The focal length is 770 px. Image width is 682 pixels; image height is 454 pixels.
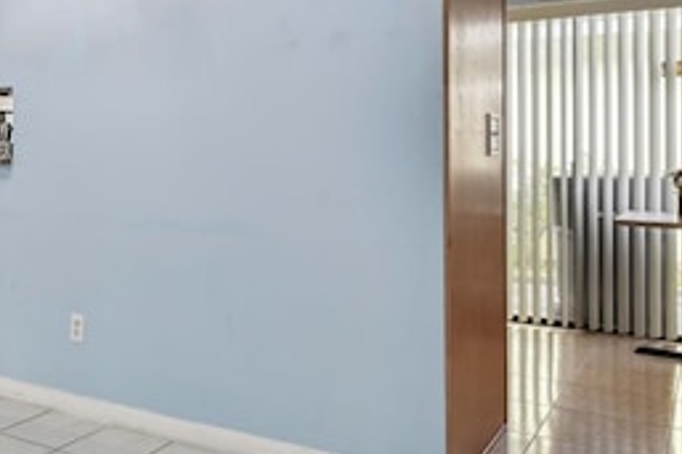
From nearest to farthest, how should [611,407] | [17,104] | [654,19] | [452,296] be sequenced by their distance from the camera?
[452,296], [17,104], [611,407], [654,19]

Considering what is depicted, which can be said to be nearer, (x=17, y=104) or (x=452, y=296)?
(x=452, y=296)

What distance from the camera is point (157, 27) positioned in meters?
3.28

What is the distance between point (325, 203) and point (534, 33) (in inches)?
132

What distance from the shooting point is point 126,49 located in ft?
11.0

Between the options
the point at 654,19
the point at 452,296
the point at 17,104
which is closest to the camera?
the point at 452,296

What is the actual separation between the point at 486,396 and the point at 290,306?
0.96 metres

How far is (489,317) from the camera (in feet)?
11.8

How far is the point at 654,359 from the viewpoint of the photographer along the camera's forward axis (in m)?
5.30

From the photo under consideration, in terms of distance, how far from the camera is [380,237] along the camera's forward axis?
3.04 meters

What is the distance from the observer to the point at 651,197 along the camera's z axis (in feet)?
18.8

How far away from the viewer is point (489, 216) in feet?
11.7

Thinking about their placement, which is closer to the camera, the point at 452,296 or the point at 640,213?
the point at 452,296

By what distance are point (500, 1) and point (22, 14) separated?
230cm

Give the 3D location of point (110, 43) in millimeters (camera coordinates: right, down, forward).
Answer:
(-1073, -853, 3382)

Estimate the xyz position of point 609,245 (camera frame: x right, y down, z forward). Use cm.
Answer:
(173, 8, 588)

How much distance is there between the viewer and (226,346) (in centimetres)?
331

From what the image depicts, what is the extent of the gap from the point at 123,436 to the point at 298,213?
130 centimetres

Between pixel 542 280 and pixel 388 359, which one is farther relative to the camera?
pixel 542 280

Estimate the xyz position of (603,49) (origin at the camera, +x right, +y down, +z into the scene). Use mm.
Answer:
(1718, -1253, 5706)

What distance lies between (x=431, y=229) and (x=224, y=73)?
1.05 metres

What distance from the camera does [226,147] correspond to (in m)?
3.22

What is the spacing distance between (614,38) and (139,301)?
12.7 ft
